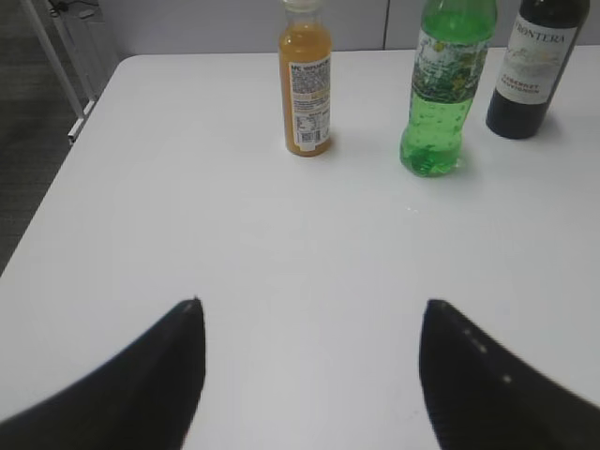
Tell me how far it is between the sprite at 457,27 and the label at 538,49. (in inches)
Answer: 4.7 inches
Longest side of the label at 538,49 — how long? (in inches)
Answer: 3.2 inches
